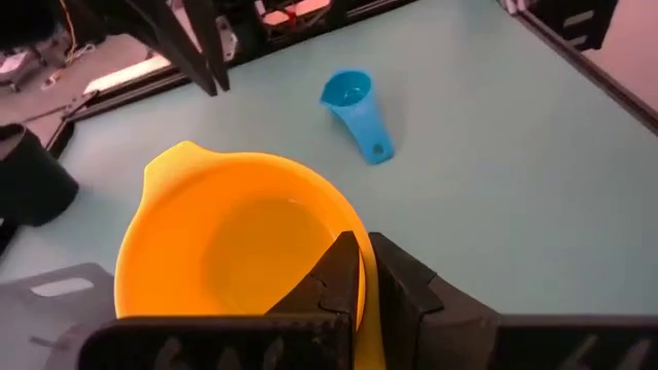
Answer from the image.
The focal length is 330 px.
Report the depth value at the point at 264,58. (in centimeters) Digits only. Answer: 55.9
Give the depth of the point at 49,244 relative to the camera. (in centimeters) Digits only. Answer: 41.8
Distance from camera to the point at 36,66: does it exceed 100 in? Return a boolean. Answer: True
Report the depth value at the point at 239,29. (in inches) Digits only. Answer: 20.9
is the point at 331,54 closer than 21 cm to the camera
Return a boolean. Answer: False
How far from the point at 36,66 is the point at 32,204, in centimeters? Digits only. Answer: 474.1
